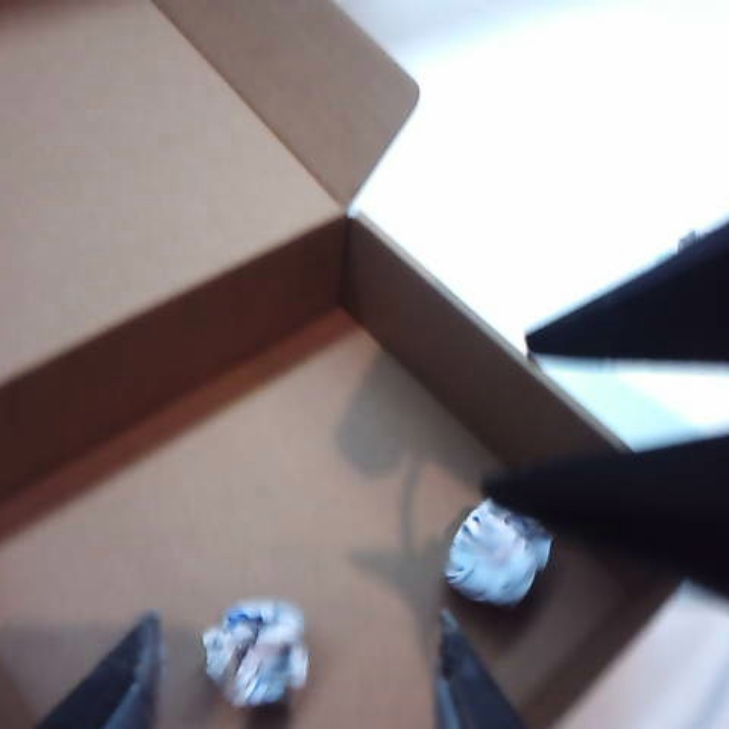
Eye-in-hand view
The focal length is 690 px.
- Does the hand's line of travel pass the paper box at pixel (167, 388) at a distance of 0.05 metres or less?
- No.
- From the fingertips, how far forward (along the gripper axis) is the paper box? Tell me briefly.
- Approx. 0.185 metres.
